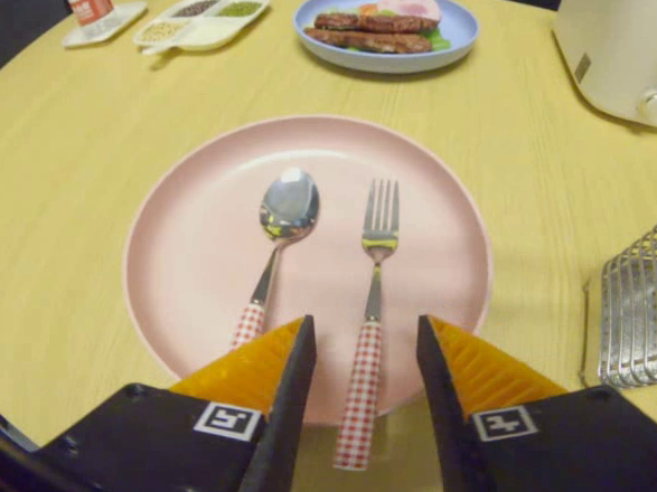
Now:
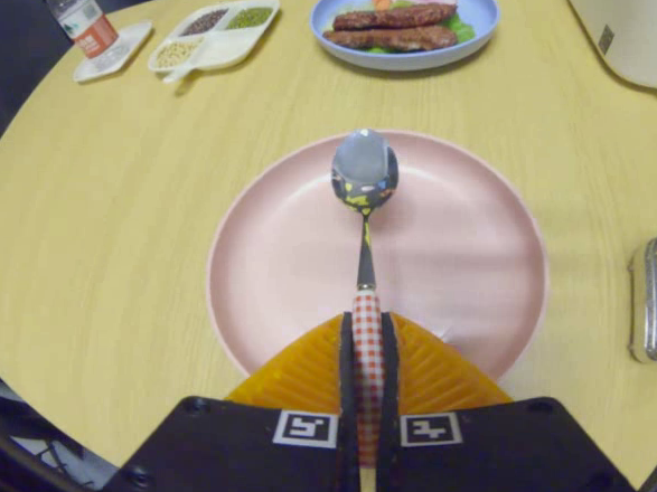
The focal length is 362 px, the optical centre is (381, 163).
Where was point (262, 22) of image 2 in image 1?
[249, 14]
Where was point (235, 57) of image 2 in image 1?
[215, 41]
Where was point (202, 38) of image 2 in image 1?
[189, 21]
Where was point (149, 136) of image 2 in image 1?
[114, 104]
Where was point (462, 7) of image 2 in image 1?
[444, 23]
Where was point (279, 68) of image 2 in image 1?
[254, 57]
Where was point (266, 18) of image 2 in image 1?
[254, 11]
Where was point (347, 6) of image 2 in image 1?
[333, 8]
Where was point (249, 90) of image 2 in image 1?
[221, 72]
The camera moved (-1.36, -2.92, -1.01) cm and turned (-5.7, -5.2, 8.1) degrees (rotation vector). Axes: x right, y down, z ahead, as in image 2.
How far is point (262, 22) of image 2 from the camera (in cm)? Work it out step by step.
Match in image 1: (249, 14)
Lens distortion: too large to triangulate
Estimated depth ~ 37.8 cm
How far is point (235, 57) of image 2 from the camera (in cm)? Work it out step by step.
Match in image 1: (215, 41)
Lens distortion: too large to triangulate
Estimated depth ~ 34.0 cm
